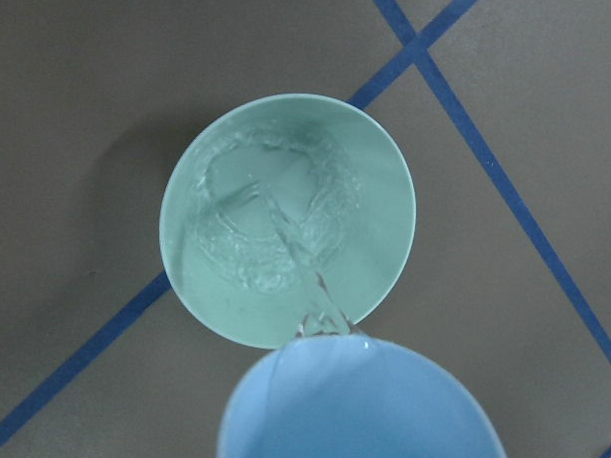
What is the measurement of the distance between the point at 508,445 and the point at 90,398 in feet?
0.992

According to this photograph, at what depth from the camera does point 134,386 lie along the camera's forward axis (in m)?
0.252

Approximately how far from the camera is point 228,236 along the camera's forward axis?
241mm

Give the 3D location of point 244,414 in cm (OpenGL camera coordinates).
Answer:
(-2.2, -6.9, -16.9)

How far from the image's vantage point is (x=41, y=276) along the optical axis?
224 mm

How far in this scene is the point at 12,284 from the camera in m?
0.221

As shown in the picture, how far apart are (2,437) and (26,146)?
154 mm

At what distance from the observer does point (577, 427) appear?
374mm

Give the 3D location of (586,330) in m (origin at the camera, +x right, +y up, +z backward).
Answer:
(0.212, -0.076, -0.345)

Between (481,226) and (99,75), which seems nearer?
(99,75)

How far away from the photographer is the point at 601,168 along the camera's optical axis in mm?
308

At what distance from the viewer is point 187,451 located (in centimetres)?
27.3

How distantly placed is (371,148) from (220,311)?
10.7 centimetres

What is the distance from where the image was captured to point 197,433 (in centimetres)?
27.1

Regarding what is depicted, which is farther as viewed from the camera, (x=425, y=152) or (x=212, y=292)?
(x=425, y=152)

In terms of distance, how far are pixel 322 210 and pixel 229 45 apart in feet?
0.315

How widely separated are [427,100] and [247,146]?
0.107m

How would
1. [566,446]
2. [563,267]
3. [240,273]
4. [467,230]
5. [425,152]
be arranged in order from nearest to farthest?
[240,273] < [425,152] < [467,230] < [563,267] < [566,446]

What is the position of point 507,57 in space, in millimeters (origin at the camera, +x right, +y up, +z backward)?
(117, 100, -266)

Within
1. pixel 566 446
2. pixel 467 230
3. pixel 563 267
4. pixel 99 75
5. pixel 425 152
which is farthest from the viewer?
pixel 566 446

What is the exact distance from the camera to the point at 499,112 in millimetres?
274

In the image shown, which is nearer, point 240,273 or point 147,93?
point 147,93

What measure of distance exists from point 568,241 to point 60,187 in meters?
0.316
